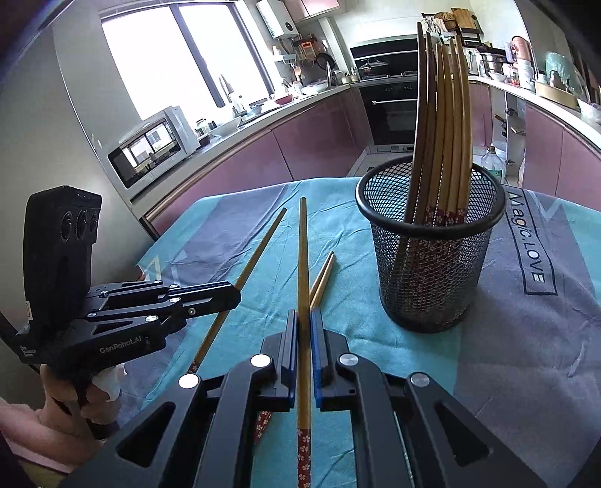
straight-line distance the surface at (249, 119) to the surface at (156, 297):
1.551 metres
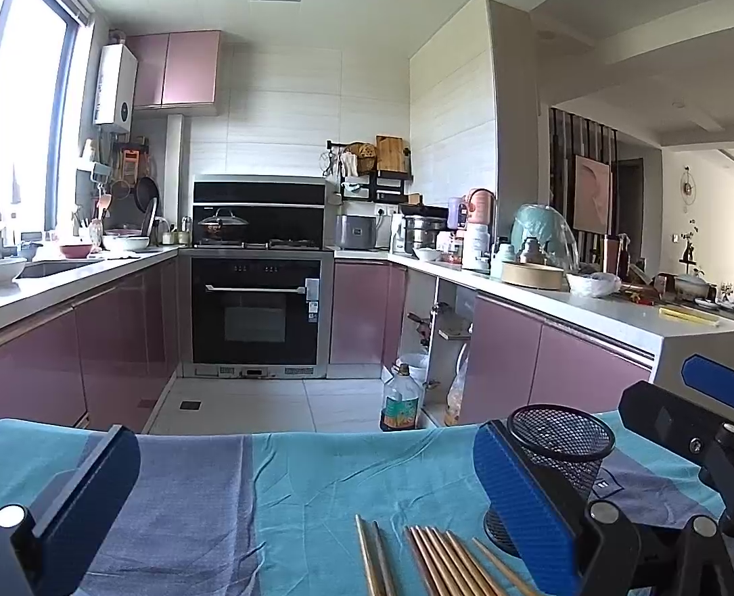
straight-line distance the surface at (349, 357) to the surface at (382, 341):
0.222 metres
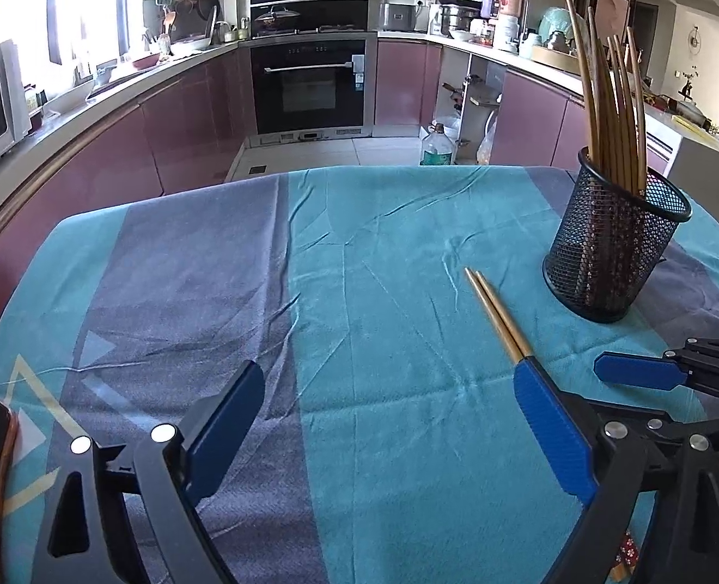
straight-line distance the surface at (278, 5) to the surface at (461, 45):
1.422 metres
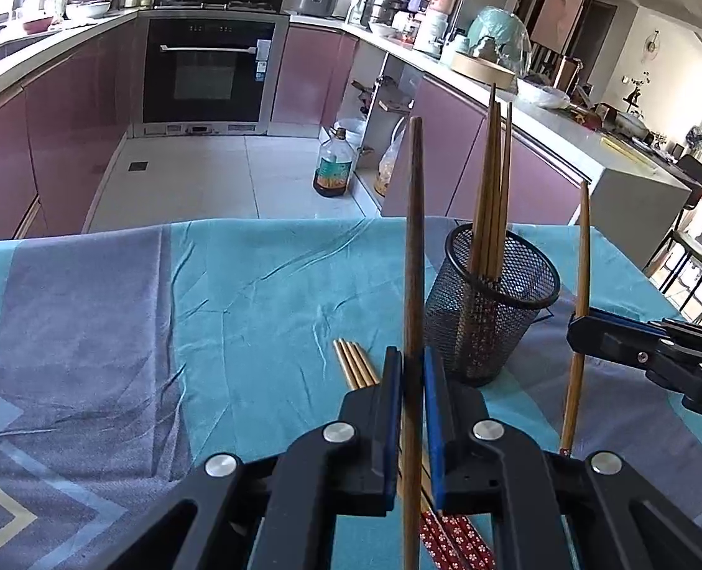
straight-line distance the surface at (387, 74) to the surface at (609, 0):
3.302 metres
